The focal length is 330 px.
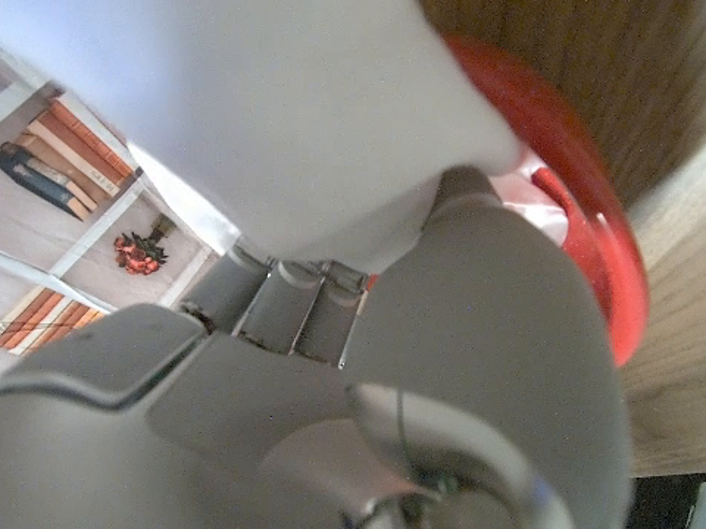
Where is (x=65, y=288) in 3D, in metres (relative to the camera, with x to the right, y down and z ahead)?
(-1.613, 0.128, 1.825)

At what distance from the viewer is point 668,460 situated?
0.288 m

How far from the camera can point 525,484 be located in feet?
0.153

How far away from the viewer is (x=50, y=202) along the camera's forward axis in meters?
1.702

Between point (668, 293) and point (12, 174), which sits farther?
point (12, 174)

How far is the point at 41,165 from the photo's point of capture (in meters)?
1.641

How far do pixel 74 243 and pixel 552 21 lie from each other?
92.20 inches

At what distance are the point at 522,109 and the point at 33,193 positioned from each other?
2288 mm

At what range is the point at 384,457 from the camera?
0.056 metres

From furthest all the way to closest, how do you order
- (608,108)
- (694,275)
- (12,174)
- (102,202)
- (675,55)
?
(102,202) > (12,174) > (694,275) > (608,108) > (675,55)

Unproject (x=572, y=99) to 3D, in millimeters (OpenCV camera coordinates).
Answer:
(85, -59, 131)

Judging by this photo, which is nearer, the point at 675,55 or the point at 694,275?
the point at 675,55

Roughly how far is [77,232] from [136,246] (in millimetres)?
297

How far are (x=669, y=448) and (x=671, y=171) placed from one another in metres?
0.267

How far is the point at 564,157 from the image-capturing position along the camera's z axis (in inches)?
3.76

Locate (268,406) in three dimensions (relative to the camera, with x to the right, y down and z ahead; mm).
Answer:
(-16, 24, 60)

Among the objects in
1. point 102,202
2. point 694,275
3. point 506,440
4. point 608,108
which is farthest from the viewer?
point 102,202

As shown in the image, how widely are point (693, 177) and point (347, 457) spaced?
0.154 meters

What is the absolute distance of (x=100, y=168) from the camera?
1.811 meters

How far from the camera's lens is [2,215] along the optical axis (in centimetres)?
158.3

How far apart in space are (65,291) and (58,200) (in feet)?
1.546

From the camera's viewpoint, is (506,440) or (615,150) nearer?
(506,440)

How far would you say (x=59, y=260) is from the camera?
70.18 inches
